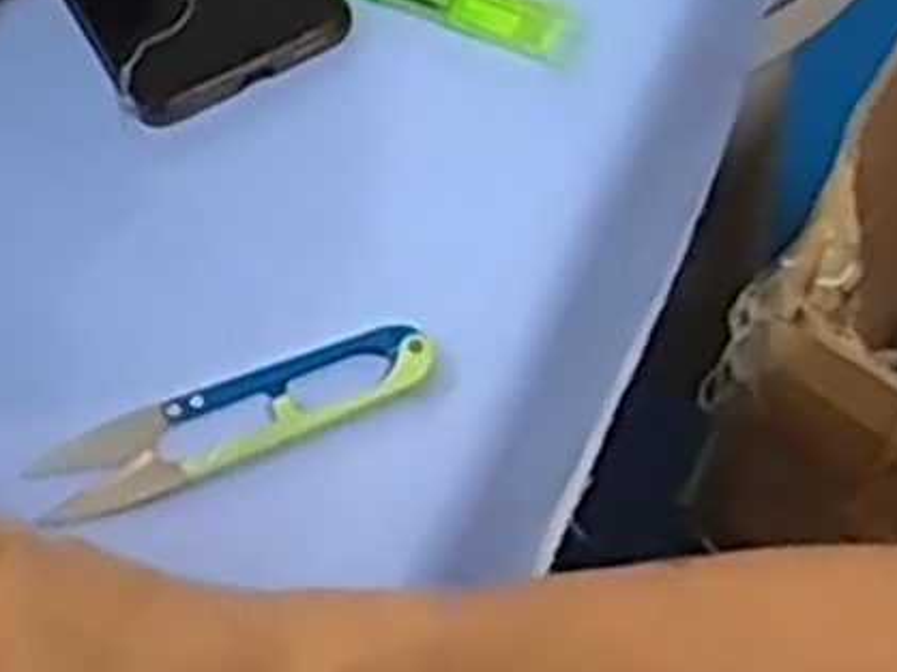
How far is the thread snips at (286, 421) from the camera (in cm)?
47.2
